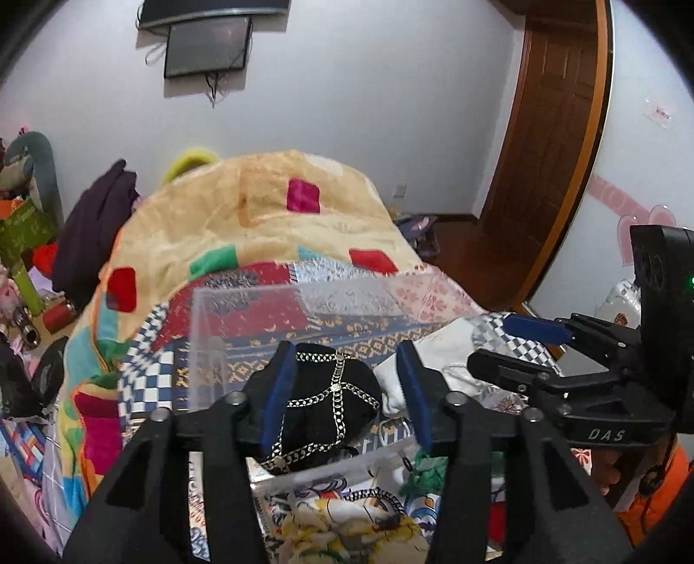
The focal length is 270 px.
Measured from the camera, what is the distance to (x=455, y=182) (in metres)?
1.912

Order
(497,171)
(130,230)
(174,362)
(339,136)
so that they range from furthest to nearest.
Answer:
1. (497,171)
2. (339,136)
3. (130,230)
4. (174,362)

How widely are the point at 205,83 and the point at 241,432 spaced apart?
56.73 inches

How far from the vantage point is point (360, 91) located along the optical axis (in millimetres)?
1215

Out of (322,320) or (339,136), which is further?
(339,136)

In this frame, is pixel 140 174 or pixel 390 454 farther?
pixel 140 174

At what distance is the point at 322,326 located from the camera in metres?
0.316

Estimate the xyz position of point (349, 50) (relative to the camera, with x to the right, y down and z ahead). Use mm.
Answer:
(9, -1222, 1026)

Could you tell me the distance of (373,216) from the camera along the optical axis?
712 millimetres

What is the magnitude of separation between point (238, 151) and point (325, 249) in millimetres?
1048

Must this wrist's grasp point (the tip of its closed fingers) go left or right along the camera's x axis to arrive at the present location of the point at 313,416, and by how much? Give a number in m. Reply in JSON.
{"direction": "left", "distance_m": 0.023}

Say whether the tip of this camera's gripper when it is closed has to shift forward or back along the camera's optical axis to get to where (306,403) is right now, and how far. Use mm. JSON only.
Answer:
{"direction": "forward", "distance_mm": 45}

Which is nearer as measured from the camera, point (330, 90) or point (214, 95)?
point (214, 95)

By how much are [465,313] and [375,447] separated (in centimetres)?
32.1

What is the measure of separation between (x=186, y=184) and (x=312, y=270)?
429mm

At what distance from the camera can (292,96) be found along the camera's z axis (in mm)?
1114

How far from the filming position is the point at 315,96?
1.155 meters

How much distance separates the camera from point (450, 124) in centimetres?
154.3

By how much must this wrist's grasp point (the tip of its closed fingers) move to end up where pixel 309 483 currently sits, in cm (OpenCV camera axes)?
(-2.8, 12.0, 2.7)

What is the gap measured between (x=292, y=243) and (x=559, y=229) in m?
1.184

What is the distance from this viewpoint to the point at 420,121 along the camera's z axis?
1.464 metres

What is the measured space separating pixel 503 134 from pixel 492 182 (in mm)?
446

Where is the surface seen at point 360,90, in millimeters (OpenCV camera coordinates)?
(70, -1055, 1211)

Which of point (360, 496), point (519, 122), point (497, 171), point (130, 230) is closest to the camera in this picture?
point (360, 496)

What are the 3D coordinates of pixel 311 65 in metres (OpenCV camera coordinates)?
(-0.186, -1.098, 1.026)

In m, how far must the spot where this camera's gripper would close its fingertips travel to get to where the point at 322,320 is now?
0.201

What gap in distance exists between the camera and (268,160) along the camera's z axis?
24.32 inches
